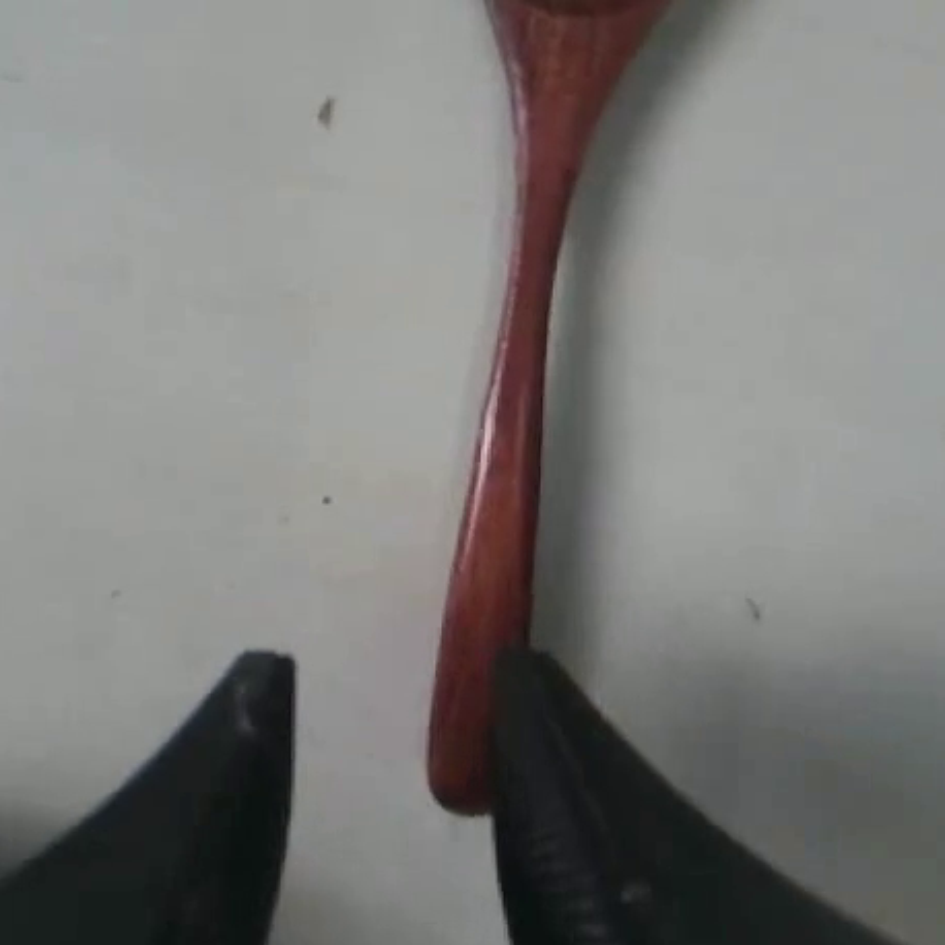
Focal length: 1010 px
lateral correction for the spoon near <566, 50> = right
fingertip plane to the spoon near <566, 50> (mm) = 67
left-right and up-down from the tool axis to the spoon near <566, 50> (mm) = 26 right; 75 up
